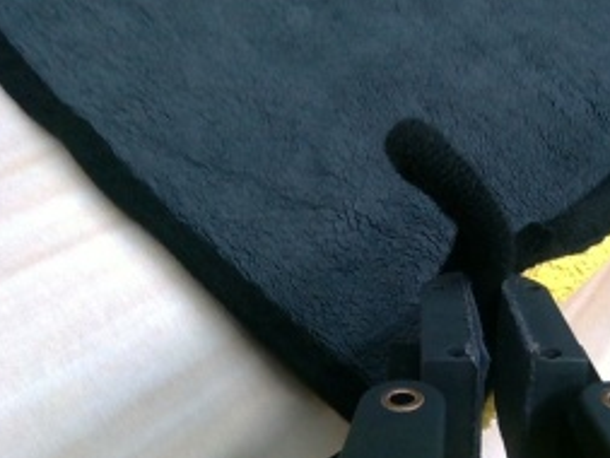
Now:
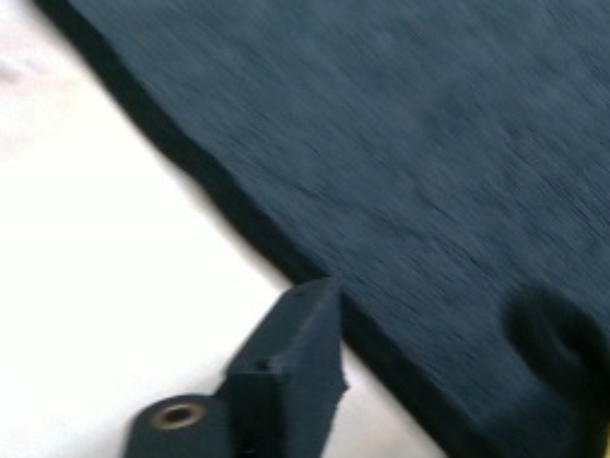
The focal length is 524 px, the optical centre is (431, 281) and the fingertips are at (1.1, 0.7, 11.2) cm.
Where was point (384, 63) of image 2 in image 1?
[297, 37]
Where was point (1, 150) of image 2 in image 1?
out of view
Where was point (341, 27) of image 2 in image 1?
out of view
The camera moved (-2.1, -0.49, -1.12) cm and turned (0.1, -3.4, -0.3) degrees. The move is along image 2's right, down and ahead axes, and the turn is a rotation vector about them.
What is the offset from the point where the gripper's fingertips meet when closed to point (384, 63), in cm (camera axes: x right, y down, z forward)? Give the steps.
Match in image 1: (297, 37)
Lens distortion: small
Corrected for the turn = (297, 37) rotated by (-0.1, 3.4, 0.3) degrees = (331, 41)
Shift in x = 331 - 384 = -53 px
Pixels from centre = 331 - 431 = -100 px
Depth = (focal length * move right - pixels from centre * move ahead) / shift = (524 * (-2.1) - (-100) * (-1.12)) / (-53) = (-1100.4 - 112) / (-53) = -1212.4 / (-53) = 22.9 cm
Right of the camera = (x - centre x) * depth / focal length = (384 - 431) * 22.9 / 524 = -2.1 cm
Down from the camera = (y - centre y) * depth / focal length = (63 - 281) * 22.9 / 524 = -9.5 cm
Offset = (right, down, depth) - fingertips = (-2.1, -9.5, 22.9) - (1.1, 0.7, 11.2) = (-3.2, -10.2, 11.7) cm
Between the fingers? no
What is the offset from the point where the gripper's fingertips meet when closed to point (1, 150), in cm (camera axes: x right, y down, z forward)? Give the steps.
Match in image 1: out of view, so can't triangulate
Estimated depth ~ 14.9 cm
Right of the camera ~ -12.4 cm
Down from the camera ~ -3.8 cm
Offset = (right, down, depth) - fingertips = (-12.4, -3.8, 14.9) - (1.1, 0.7, 11.2) = (-13.5, -4.5, 3.7) cm
Between the fingers? no
